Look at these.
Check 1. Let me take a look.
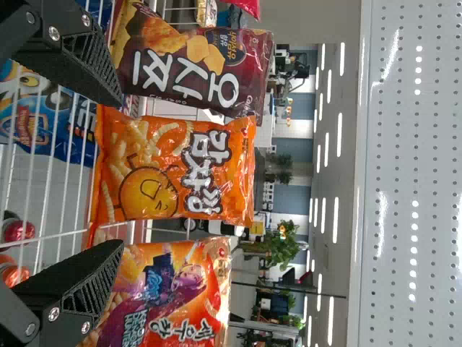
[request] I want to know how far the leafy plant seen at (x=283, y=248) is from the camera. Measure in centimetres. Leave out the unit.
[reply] 703.7
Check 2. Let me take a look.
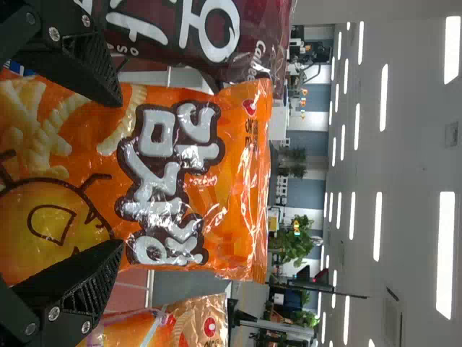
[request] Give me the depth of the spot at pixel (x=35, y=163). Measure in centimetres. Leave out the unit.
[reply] 16.9
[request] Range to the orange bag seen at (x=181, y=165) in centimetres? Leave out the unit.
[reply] 19.3
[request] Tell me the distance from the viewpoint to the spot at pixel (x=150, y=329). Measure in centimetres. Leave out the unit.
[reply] 21.1
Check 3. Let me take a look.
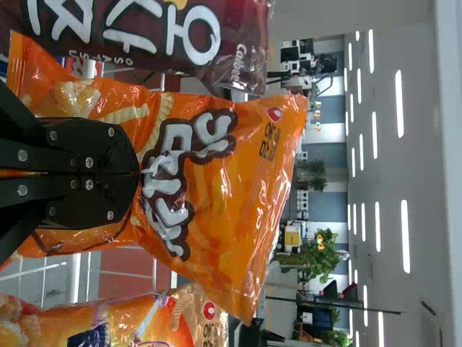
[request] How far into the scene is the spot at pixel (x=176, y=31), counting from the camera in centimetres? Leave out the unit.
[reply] 24.0
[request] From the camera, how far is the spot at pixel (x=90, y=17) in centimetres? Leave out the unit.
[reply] 22.5
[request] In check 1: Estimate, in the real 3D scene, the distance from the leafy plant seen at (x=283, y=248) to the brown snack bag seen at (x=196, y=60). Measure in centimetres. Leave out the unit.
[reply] 706.6
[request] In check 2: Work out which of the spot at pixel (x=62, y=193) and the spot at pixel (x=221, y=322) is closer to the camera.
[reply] spot at pixel (x=62, y=193)
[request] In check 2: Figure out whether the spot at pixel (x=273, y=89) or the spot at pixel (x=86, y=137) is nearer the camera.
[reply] spot at pixel (x=86, y=137)
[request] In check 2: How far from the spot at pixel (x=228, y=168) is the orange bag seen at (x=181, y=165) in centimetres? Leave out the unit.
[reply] 3.4
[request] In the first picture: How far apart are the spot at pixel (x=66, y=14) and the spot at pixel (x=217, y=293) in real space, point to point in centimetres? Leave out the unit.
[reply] 38.8
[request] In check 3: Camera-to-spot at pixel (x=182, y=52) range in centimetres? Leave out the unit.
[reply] 24.5
